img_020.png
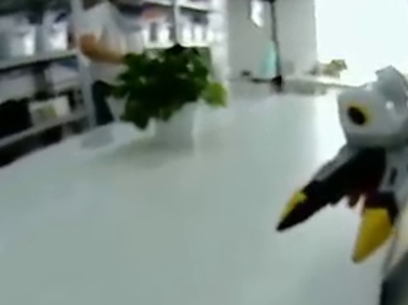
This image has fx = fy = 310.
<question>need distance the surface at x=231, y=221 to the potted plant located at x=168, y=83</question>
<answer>51 cm</answer>
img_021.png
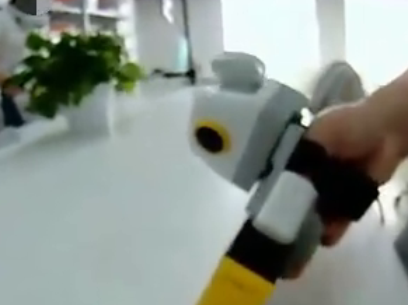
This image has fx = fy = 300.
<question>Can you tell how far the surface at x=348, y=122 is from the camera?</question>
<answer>19 cm</answer>
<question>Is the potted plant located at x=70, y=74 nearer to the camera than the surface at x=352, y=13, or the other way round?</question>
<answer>the potted plant located at x=70, y=74</answer>
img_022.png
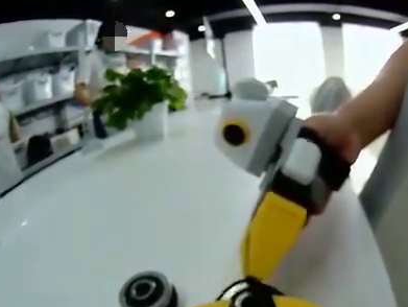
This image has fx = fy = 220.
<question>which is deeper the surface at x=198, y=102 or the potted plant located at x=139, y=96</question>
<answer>the surface at x=198, y=102</answer>
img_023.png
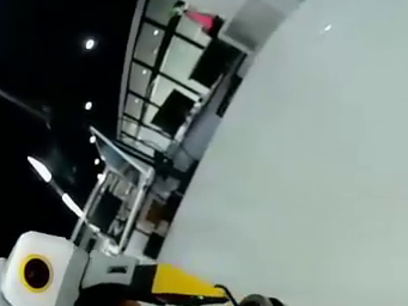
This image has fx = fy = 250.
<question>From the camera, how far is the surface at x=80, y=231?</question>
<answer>494 cm</answer>
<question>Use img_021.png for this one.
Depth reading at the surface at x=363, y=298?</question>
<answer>18 cm</answer>
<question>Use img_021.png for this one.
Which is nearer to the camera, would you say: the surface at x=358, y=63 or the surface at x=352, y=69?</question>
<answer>the surface at x=352, y=69</answer>
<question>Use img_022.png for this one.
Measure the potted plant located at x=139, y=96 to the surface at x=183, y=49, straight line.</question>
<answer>449 cm</answer>
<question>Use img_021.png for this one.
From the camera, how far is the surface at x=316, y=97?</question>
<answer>101 cm</answer>
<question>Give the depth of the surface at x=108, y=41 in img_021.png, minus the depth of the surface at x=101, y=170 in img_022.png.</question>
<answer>16 cm</answer>
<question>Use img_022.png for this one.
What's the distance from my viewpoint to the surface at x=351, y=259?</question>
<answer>14 cm</answer>
